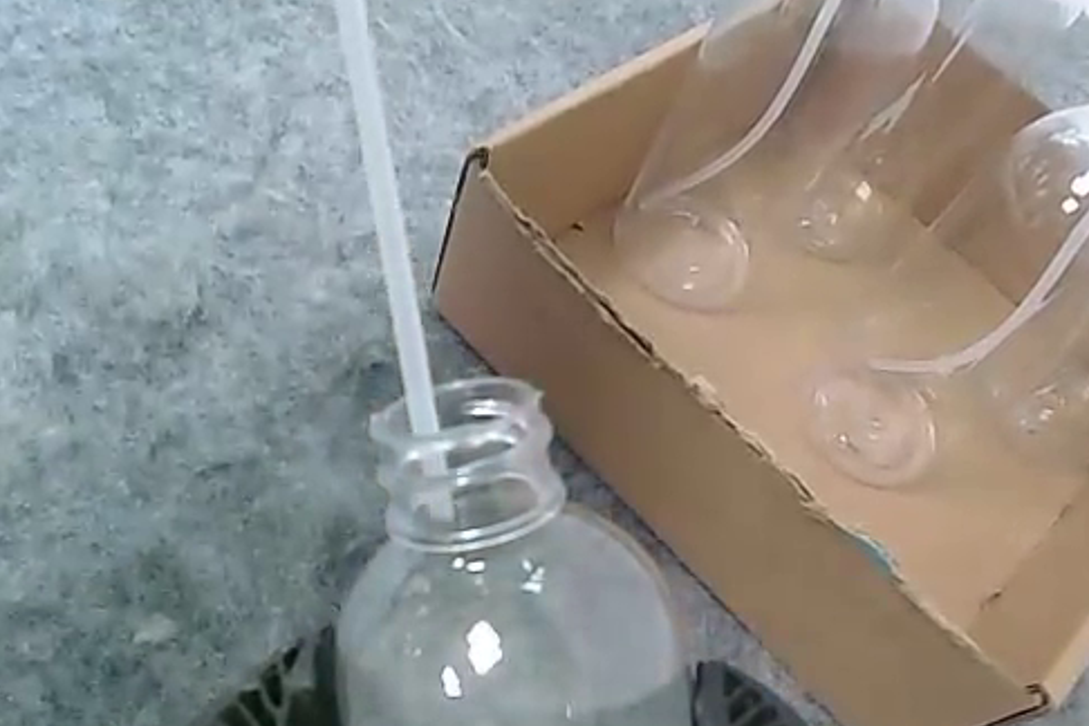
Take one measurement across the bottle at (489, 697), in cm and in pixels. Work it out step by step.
Physical span ≈ 4.3 cm
Opposite edges: (340, 710), (686, 681)
Apparent span = √((686 − 340)² + (710 − 681)²) = 347 px
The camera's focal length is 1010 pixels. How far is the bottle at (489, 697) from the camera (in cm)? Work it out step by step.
Distance from the camera = focal length × physical span ÷ apparent span = 1010 × 4.3 ÷ 347 = 12.5 cm
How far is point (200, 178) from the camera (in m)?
0.26
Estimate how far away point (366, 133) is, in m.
0.28
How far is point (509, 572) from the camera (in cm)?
12.1
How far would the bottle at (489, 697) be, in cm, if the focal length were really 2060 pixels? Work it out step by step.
Distance from the camera = focal length × physical span ÷ apparent span = 2060 × 4.3 ÷ 347 = 25.5 cm
